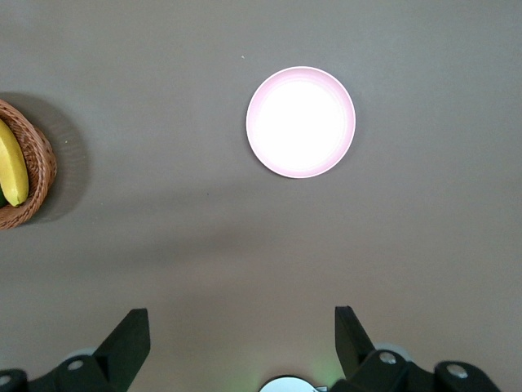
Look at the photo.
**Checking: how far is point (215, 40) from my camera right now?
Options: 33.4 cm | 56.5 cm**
56.5 cm

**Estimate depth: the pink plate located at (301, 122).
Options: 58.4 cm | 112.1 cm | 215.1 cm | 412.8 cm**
58.4 cm

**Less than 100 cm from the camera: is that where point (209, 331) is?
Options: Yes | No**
Yes

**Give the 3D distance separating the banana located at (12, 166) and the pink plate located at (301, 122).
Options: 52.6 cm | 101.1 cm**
52.6 cm

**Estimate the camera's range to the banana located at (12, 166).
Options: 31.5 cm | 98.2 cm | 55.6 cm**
55.6 cm

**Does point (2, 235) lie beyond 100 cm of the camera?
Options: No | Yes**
No

